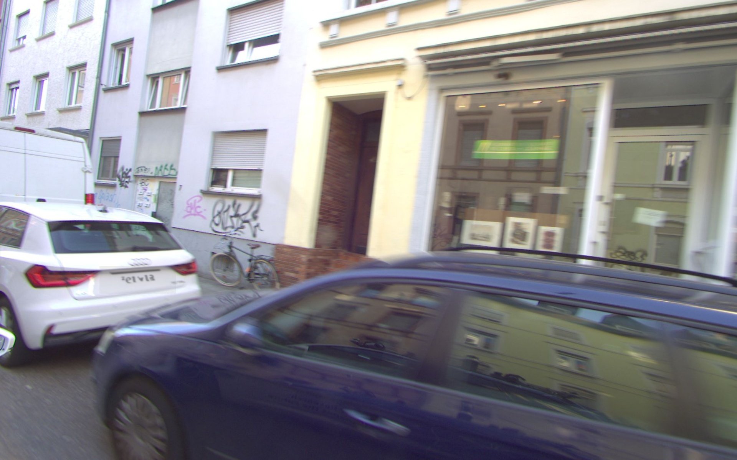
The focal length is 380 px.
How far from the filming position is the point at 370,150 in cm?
766

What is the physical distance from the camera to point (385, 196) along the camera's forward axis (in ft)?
19.9

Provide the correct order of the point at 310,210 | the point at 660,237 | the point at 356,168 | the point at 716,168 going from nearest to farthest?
the point at 716,168 → the point at 310,210 → the point at 356,168 → the point at 660,237

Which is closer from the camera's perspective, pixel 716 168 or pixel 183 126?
pixel 716 168

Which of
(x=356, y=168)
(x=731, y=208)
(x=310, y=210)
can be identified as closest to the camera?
(x=731, y=208)

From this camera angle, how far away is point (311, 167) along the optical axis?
685 centimetres

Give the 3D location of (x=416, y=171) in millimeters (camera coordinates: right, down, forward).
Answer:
(713, -1017, 5829)

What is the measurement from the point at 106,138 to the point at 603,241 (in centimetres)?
1252

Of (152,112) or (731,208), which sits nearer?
(731,208)

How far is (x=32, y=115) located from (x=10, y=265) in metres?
14.9

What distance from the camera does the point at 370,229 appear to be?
7.55 meters

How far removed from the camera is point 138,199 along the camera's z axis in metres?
10.0

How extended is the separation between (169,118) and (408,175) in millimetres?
6887

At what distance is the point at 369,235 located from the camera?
7554 mm

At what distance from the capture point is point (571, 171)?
9.17 meters

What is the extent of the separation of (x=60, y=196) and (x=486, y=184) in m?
9.58

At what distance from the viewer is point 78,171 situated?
22.5 feet

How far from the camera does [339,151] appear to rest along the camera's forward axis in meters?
7.27

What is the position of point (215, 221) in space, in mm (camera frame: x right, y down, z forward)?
(-3329, -388, 8148)

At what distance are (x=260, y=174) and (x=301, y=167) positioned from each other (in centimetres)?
133

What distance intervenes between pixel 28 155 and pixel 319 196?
190 inches

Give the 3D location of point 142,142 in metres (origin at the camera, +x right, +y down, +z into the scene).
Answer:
(-5.96, -2.46, 9.90)
